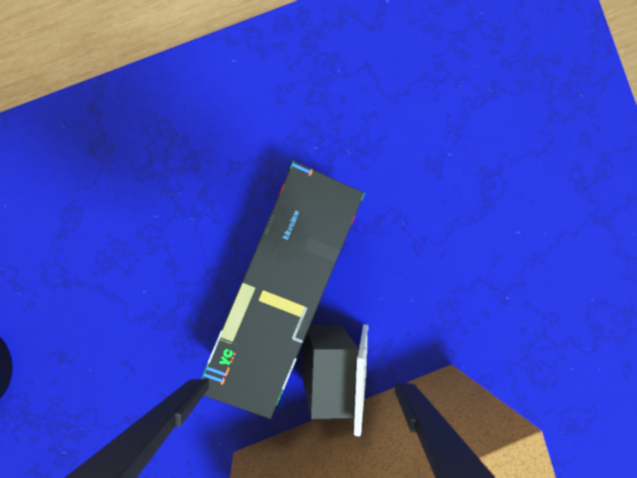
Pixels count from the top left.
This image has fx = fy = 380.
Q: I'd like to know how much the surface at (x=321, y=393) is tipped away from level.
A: 0°
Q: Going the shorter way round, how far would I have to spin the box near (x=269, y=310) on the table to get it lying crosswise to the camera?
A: 67°
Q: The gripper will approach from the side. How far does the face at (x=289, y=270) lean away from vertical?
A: 90°
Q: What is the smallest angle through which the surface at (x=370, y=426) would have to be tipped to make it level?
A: 90°
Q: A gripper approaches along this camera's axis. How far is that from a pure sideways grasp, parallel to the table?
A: 82°
